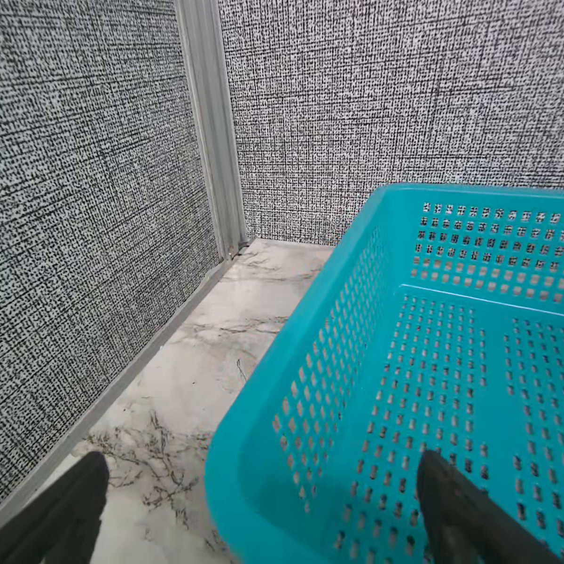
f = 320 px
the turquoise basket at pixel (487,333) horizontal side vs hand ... right
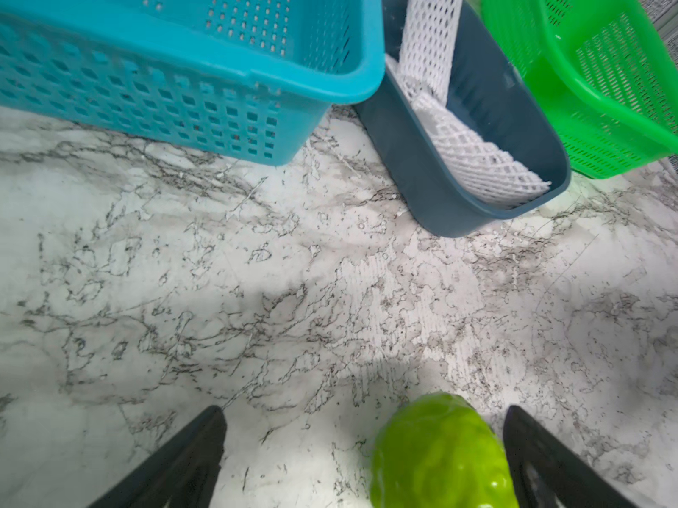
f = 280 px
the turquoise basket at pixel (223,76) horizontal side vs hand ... left
